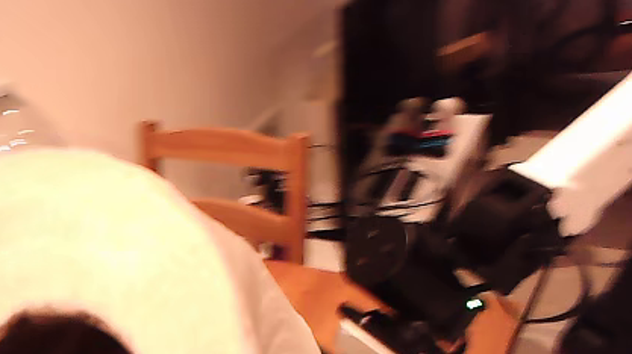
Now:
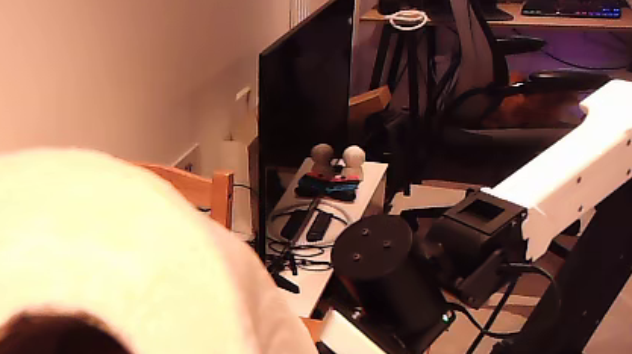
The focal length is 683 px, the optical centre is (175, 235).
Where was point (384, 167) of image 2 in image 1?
[479, 119]
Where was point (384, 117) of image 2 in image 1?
[479, 66]
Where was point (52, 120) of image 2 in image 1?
[127, 90]
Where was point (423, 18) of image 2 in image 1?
out of view
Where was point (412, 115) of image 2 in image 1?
[512, 62]
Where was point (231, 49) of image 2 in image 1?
[310, 4]
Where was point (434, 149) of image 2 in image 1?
[536, 97]
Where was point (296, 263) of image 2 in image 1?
hidden
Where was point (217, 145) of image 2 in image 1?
[299, 105]
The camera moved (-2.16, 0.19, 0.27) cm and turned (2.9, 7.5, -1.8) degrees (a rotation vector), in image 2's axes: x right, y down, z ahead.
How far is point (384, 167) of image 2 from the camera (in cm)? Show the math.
Match in image 1: (479, 119)
Lens distortion: small
With the camera's turn undone = (479, 119) rotated by (-2.9, -7.5, 1.8) degrees = (378, 167)
Disparity in x = 378 - 384 = -6 px, too small to triangulate
Depth by eye ≈ 245.4 cm
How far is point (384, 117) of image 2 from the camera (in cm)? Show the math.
Match in image 1: (479, 66)
Lens distortion: small
With the camera's turn undone = (479, 66) rotated by (-2.9, -7.5, 1.8) degrees = (379, 117)
Disparity in x = 379 - 384 = -5 px, too small to triangulate
Depth by eye ≈ 293.7 cm
